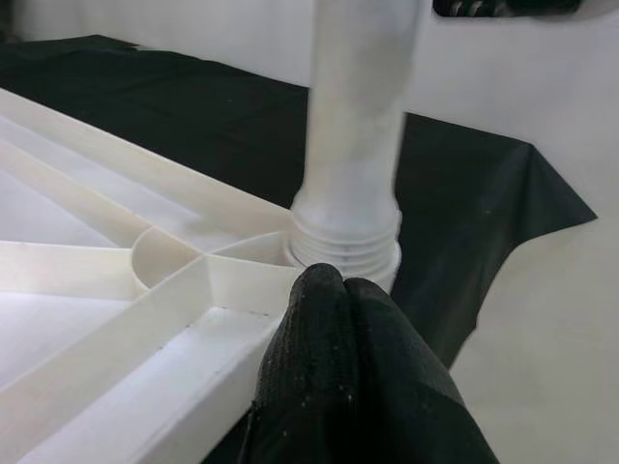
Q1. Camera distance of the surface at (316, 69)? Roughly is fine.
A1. Maybe 0.15 metres.

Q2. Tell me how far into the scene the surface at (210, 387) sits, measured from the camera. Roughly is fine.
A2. It's about 0.13 metres away.

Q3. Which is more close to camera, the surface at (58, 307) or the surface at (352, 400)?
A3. I'd say the surface at (352, 400).

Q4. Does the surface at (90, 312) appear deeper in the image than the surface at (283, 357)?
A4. Yes

